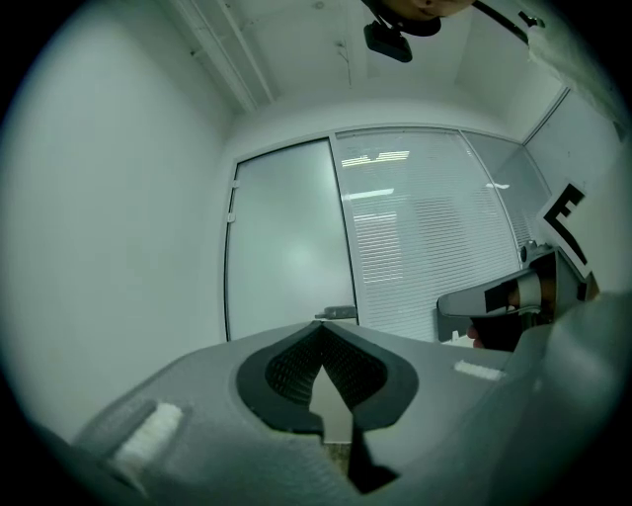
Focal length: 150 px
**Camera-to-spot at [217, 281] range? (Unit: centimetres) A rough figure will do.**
88 cm.

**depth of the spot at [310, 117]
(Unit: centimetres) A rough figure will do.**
107 cm.

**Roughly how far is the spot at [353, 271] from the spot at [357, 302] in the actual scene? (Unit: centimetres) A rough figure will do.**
16 cm.

